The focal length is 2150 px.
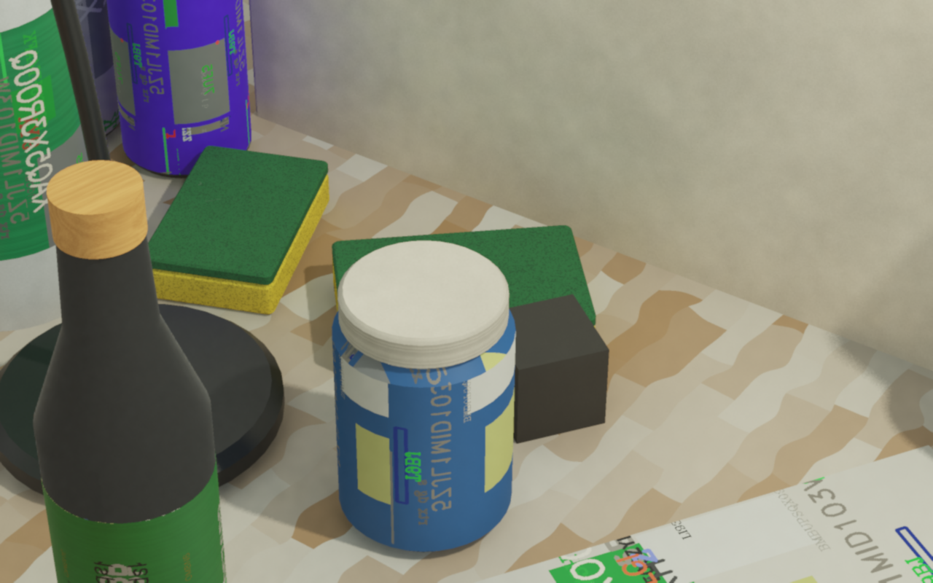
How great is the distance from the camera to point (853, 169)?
933 mm

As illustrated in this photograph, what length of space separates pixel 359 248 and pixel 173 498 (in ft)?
0.966

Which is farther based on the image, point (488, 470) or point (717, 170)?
point (717, 170)

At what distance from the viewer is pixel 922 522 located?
2.910ft

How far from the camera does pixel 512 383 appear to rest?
847 millimetres

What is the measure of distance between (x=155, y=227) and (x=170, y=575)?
13.48 inches

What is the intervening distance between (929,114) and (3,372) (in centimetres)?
41.2

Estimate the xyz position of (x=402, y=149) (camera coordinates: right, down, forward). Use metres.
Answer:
(-0.032, -0.072, 1.083)

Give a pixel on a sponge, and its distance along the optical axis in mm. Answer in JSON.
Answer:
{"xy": [238, 229], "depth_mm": 1009}

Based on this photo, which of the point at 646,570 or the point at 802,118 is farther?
the point at 802,118

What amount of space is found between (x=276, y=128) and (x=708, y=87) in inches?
10.52

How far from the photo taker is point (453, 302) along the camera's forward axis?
2.694 feet

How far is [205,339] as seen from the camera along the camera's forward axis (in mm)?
953

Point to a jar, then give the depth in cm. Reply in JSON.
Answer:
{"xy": [424, 395], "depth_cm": 81.4}

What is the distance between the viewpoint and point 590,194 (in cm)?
102.8

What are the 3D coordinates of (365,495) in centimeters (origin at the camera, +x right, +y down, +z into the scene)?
(-4.0, 8.2, 85.7)

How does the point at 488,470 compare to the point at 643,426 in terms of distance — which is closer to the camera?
the point at 488,470

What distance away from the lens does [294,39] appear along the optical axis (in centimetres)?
108.6

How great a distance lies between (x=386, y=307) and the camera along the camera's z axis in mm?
818
